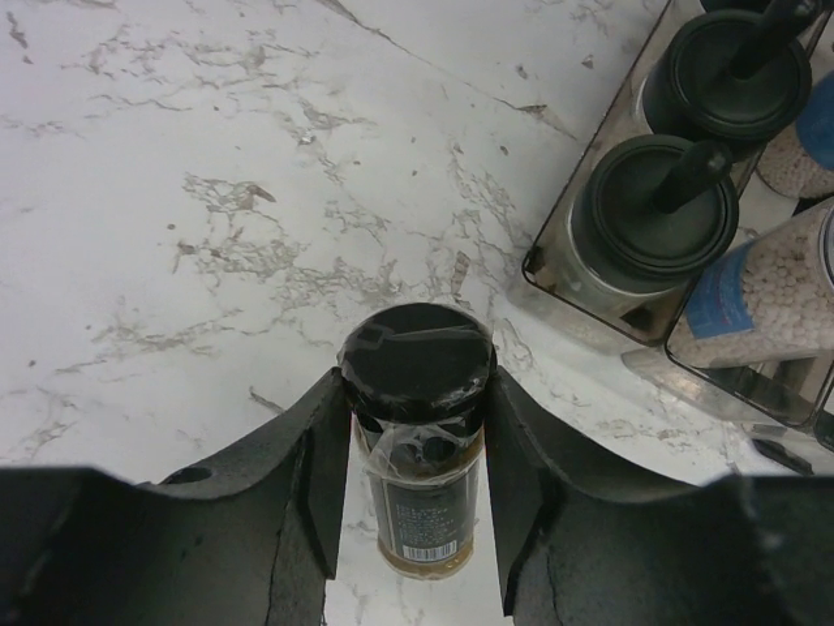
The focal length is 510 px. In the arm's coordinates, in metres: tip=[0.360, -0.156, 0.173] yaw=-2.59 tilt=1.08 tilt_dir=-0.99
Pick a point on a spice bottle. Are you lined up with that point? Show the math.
Spice bottle: at (418, 361)
Spot straight below the gripper: (418, 378)
Gap right in the picture: about 0.002 m
Gap up in the picture: about 0.003 m
Picture right, in the arm's axes = (cos(yaw), sin(yaw)) = (cos(-2.59), sin(-2.59)) = (-0.852, -0.524)
Picture up, in the arm's axes = (-sin(yaw), cos(yaw)) = (0.524, -0.852)
Move = gap right * picture right + gap up * picture up = 0.002 * (-0.852, -0.524) + 0.003 * (0.524, -0.852) = (0.000, -0.004) m
Goal = tip + move = (0.360, -0.156) + (0.000, -0.004) = (0.360, -0.160) m
Length of the move = sqrt(0.000^2 + (-0.004)^2) = 0.004 m
Lined up (within 0.02 m)? 0.004 < 0.02, so yes
